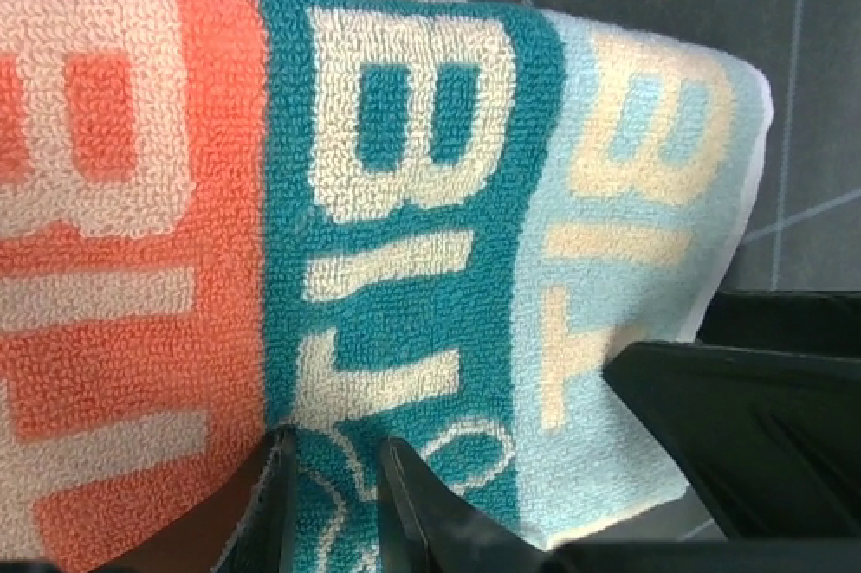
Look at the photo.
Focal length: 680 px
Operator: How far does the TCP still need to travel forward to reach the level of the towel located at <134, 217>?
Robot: 0.3 in.
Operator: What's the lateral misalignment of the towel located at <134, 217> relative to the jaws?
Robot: Left: 1.2 in.
